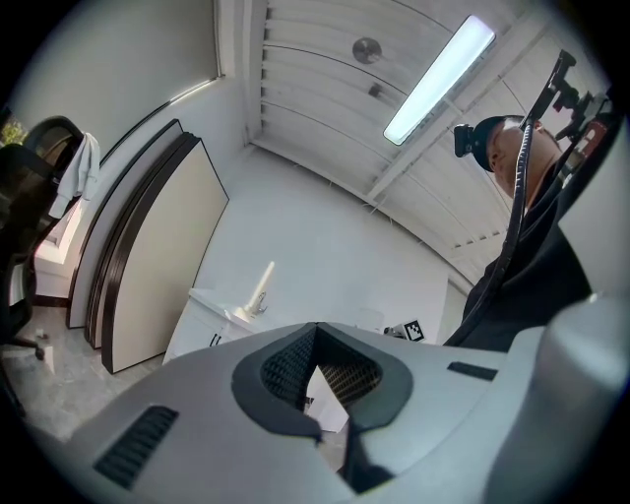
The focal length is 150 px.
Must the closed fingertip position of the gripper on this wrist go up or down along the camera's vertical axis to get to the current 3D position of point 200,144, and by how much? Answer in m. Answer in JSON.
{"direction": "up", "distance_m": 0.930}

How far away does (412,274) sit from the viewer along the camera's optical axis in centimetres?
214.2

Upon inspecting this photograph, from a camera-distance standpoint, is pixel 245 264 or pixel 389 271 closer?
pixel 245 264

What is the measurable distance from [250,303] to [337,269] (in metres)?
1.098

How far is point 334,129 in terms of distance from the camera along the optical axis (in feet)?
5.006

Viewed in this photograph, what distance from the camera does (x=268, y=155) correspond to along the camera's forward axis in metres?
2.080

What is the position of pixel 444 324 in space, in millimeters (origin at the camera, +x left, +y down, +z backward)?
(-2460, 1407, -2132)

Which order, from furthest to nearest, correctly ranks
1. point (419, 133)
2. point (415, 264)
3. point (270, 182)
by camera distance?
point (415, 264), point (270, 182), point (419, 133)

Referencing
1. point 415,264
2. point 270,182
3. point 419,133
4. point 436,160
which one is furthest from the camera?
point 415,264

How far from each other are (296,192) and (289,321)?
167.7cm

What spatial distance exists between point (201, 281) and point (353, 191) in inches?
90.31

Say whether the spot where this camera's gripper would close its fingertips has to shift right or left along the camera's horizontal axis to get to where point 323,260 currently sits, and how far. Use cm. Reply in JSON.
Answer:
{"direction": "right", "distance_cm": 9.4}

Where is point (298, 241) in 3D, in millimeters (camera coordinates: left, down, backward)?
(203, -111, -1828)

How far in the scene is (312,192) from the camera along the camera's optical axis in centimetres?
207.3

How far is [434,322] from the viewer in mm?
2025

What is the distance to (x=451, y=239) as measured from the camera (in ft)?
6.926

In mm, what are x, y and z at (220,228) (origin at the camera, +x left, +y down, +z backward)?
(1157, -266, -1626)

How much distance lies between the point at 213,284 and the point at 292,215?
1.282m

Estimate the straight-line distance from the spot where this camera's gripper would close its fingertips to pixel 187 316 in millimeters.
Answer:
1381

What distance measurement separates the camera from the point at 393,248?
7.092 feet

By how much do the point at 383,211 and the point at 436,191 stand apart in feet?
2.645

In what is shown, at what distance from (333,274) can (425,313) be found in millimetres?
1776

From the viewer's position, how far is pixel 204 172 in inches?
42.74

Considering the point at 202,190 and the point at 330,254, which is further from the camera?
the point at 330,254

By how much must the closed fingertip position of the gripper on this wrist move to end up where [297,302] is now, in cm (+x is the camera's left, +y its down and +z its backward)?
(20.5, 53.9, -152.2)

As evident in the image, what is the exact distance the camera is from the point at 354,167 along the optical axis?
1.916 m

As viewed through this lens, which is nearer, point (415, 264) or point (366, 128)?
point (366, 128)
